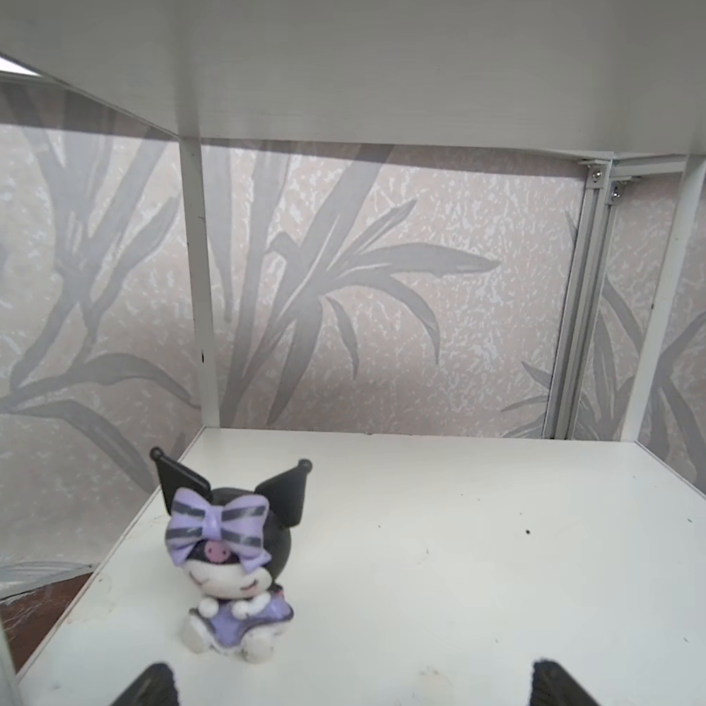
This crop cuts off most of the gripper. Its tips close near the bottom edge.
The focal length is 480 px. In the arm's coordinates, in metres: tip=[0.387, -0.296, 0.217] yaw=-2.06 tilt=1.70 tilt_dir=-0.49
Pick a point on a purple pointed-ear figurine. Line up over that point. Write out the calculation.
Purple pointed-ear figurine: at (230, 524)
Spot straight below the gripper: below the picture
Gap right in the picture: about -0.034 m
Gap up in the picture: about 0.050 m
Picture right, in the arm's axes = (cos(yaw), sin(yaw)) = (cos(-2.06), sin(-2.06)) = (-0.470, -0.883)
Picture up, in the arm's axes = (-sin(yaw), cos(yaw)) = (0.883, -0.470)
Move = gap right * picture right + gap up * picture up = -0.034 * (-0.470, -0.883) + 0.050 * (0.883, -0.470) = (0.060, 0.007) m
New position = tip + move = (0.387, -0.296) + (0.060, 0.007) = (0.447, -0.289) m
Distance to move = sqrt(0.060^2 + 0.007^2) = 0.060 m
Lined up already (within 0.02 m)? 0.060 >= 0.02, so no
